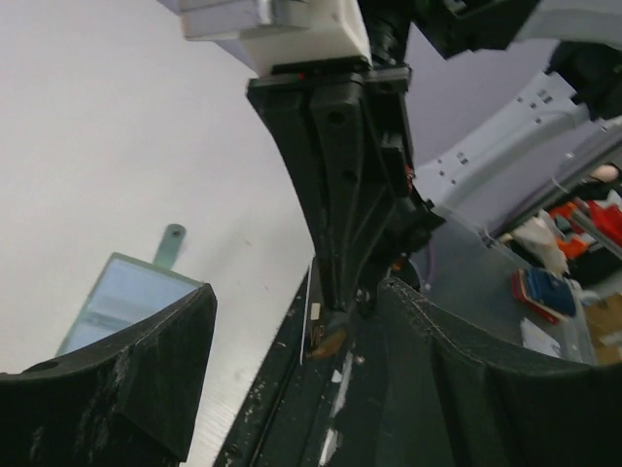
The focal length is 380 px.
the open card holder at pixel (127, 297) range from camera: 37.4 cm.
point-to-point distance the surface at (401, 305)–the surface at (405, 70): 11.3 cm.
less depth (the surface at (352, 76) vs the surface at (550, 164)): The surface at (352, 76).
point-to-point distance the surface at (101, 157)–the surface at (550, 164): 74.1 cm.
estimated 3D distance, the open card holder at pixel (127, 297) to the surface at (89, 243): 7.5 cm.
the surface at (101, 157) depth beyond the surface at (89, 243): 6.8 cm.
